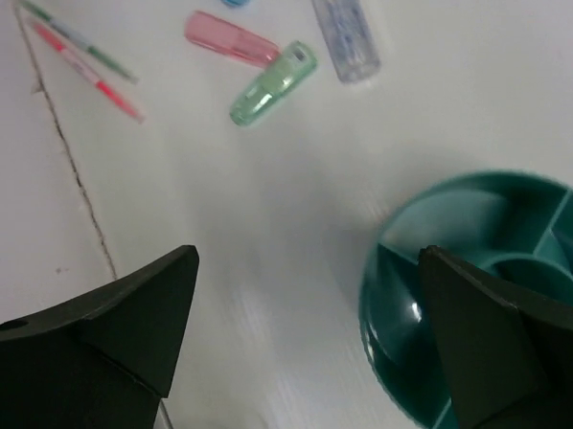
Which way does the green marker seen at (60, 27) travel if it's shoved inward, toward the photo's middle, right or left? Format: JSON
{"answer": "right"}
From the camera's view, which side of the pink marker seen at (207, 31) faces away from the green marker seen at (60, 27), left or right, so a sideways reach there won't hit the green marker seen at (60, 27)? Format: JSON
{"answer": "right"}
